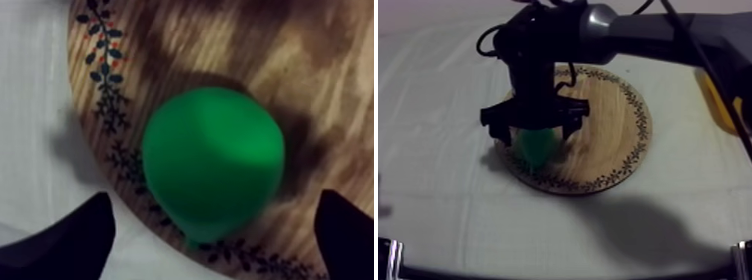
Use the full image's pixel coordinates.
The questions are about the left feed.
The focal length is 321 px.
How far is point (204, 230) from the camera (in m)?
0.147
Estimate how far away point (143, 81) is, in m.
0.166
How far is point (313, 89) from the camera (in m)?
0.168
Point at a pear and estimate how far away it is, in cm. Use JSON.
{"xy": [213, 163], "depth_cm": 12.8}
